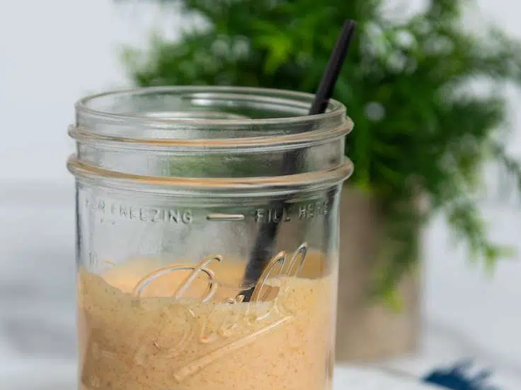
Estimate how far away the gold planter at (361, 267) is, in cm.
92.4
